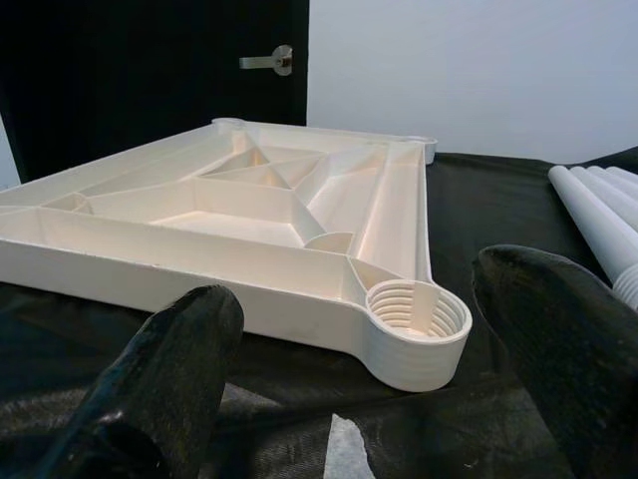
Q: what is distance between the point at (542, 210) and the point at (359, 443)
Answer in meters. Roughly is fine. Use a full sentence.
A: The actual distance between the point at (542, 210) and the point at (359, 443) is close to 0.44 m.
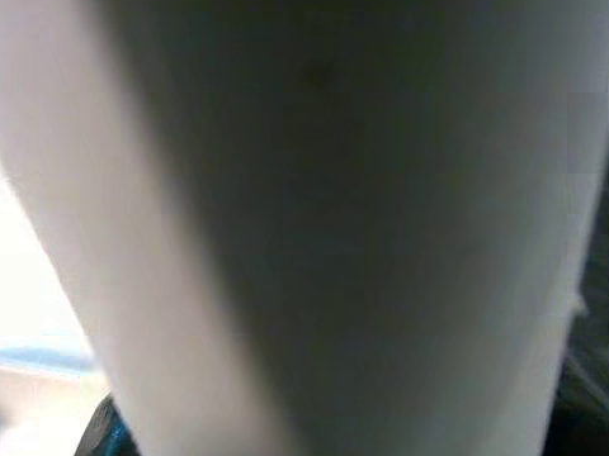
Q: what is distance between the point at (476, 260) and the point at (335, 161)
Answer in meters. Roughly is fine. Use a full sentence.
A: The actual distance between the point at (476, 260) and the point at (335, 161) is close to 0.02 m.
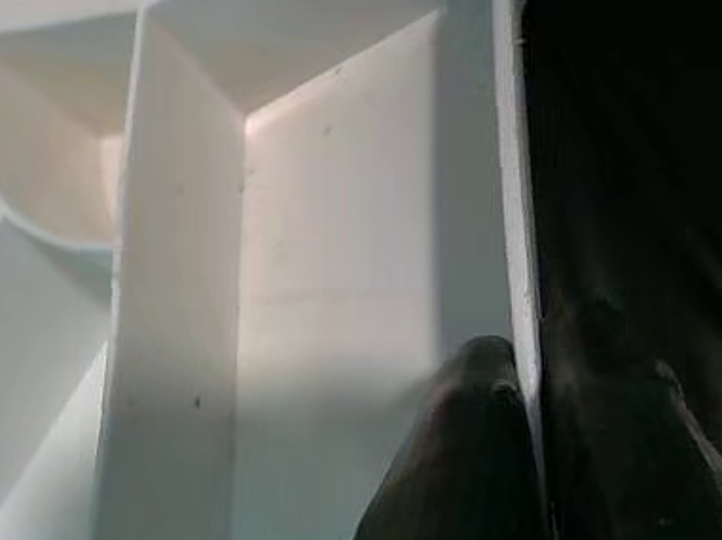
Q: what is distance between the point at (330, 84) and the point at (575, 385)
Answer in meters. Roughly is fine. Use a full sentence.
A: The actual distance between the point at (330, 84) and the point at (575, 385) is close to 0.10 m.
